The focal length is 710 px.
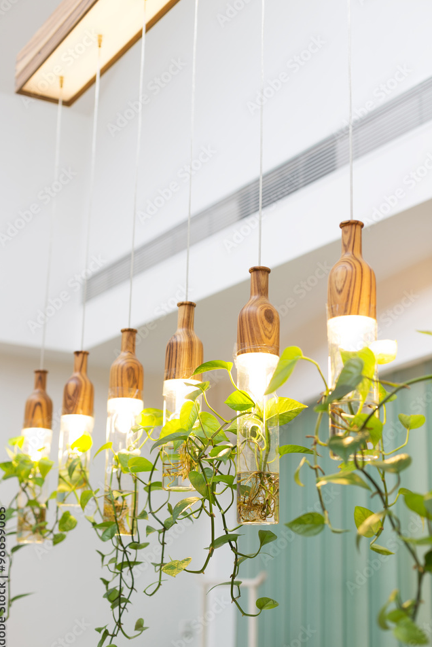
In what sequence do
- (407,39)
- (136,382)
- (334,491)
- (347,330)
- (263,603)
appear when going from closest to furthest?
(347,330) → (263,603) → (136,382) → (407,39) → (334,491)

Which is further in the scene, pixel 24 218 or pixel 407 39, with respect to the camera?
pixel 24 218

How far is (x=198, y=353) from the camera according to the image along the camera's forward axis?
1651mm

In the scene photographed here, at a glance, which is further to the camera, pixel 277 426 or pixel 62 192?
pixel 62 192

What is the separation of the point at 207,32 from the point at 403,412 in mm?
2498

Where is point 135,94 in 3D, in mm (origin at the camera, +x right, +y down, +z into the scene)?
(-532, -1512, 4722)

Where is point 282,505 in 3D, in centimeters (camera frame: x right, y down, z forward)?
(38, 104, 407)

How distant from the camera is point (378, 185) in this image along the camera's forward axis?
279 centimetres

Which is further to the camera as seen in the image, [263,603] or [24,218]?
[24,218]

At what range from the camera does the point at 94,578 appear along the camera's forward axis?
4736 mm

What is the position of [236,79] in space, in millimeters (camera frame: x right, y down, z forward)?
(110, -1337, 3913)

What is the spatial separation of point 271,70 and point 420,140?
4.15ft

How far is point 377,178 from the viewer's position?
280 centimetres

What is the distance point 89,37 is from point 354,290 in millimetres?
1597

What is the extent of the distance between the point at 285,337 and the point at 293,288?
0.77 m

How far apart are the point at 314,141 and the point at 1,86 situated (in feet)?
8.07

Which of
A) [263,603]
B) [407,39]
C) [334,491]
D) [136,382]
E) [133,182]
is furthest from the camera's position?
[133,182]

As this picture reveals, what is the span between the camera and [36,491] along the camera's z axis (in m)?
2.42

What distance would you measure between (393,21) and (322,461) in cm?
218

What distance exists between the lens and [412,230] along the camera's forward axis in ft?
9.41

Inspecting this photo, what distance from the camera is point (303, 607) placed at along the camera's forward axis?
381 cm

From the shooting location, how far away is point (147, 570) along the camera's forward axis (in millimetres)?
4804

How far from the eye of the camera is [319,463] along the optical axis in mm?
3896
